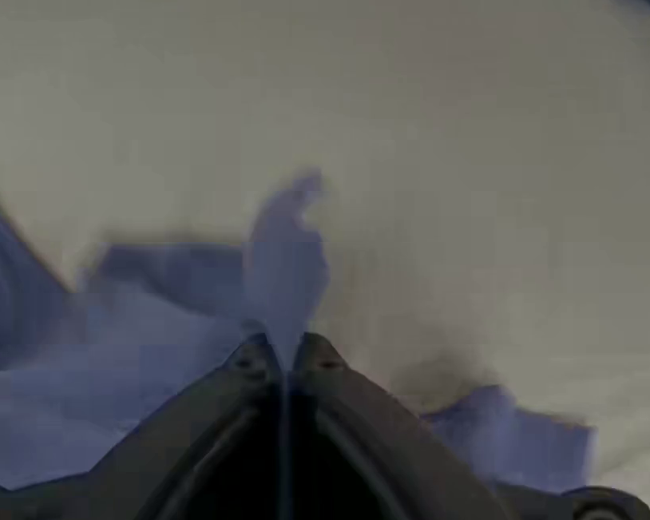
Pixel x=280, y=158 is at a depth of 33.4 centimeters.
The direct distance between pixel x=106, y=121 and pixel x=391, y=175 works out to 23.0 centimeters.
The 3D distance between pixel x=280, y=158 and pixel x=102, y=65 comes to 19.1 centimeters.
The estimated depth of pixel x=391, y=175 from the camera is 34.5 centimeters.
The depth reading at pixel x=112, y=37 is 36.4 centimeters.
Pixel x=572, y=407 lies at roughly 27.8 centimeters from the camera.
